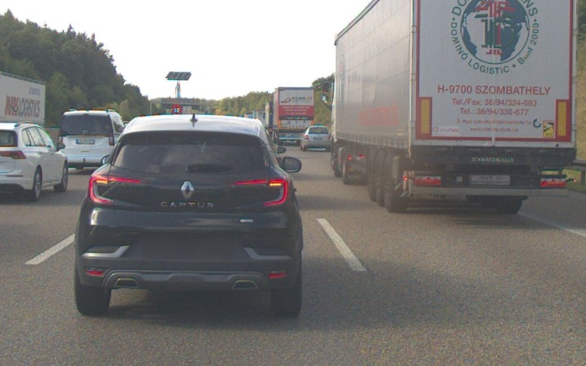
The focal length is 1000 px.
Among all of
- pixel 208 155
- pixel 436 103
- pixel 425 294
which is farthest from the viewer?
pixel 436 103

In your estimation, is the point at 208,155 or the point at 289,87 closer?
the point at 208,155

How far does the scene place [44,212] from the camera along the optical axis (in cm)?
1714

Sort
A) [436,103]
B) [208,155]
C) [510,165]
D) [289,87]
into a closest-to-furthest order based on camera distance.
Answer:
[208,155]
[436,103]
[510,165]
[289,87]

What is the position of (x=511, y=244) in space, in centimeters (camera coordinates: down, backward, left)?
(76, -1319, -286)

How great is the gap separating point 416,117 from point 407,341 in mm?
8134

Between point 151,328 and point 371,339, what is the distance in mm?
1637

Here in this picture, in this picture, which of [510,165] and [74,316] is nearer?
[74,316]

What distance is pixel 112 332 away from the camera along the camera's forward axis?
23.8ft

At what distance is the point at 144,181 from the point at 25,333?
4.42 ft

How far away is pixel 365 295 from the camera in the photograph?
9.04 m

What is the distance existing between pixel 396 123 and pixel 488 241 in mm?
3792

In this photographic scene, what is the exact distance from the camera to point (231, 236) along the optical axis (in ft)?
24.1

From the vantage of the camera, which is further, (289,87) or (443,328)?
(289,87)

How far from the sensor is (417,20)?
1482 cm

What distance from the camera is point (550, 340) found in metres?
7.26

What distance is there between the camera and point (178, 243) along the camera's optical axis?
7.34 m

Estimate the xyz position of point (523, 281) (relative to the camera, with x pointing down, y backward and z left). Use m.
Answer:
(0.93, -10.03, -2.29)

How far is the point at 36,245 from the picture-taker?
12.4m

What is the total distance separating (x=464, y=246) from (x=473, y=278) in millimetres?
2838

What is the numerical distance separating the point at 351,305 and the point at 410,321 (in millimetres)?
665

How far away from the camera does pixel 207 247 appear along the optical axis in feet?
24.1

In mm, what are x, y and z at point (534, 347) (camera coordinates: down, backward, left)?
(1091, -7094, -1687)
